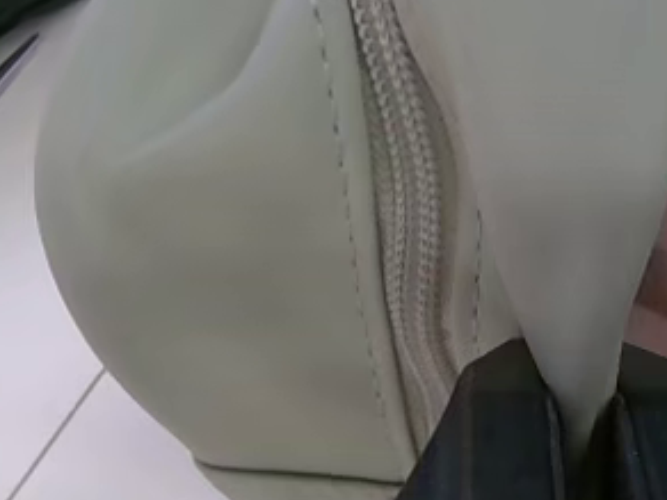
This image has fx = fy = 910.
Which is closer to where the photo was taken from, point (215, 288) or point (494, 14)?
point (494, 14)
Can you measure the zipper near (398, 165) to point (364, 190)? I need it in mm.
about 5 mm
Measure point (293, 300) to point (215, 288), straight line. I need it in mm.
about 12 mm
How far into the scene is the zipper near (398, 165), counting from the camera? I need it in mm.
about 99 mm
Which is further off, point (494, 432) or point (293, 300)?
point (293, 300)
